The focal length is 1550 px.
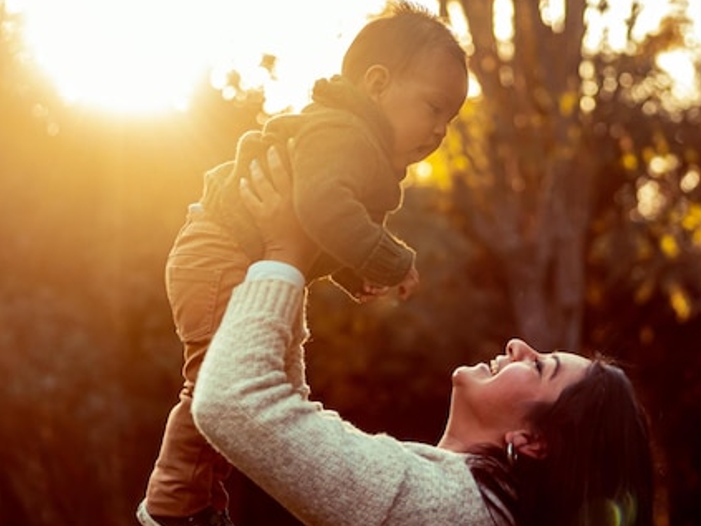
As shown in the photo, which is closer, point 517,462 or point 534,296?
point 517,462

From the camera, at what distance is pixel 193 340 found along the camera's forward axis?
3.10m

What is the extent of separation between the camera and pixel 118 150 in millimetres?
17325

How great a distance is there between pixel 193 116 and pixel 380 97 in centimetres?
839

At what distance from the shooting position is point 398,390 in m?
24.5

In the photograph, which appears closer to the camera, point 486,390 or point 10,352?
point 486,390

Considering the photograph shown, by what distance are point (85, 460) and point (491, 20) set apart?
737cm

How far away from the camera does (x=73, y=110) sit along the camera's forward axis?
54.7 feet

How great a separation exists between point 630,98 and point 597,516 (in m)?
18.0

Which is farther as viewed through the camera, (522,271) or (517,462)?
(522,271)

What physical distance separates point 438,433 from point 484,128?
7777mm

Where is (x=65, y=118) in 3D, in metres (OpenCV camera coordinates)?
(-3.06, -1.55, 16.66)

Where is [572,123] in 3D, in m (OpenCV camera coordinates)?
(2.77, -1.74, 19.34)

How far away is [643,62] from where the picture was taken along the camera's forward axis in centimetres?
2028

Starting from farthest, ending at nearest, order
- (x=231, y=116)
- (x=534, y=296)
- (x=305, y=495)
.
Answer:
1. (x=534, y=296)
2. (x=231, y=116)
3. (x=305, y=495)

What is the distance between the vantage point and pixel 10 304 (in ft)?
52.5

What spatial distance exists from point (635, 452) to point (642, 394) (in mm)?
350

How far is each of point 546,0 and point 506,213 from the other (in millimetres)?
2707

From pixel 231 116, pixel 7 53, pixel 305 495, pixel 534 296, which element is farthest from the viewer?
pixel 534 296

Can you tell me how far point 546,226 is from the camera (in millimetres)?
19792

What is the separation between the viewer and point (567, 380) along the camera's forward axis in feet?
10.1

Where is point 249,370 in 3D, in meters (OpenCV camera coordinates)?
(-0.17, 0.18, 2.61)

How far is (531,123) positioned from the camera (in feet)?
63.5
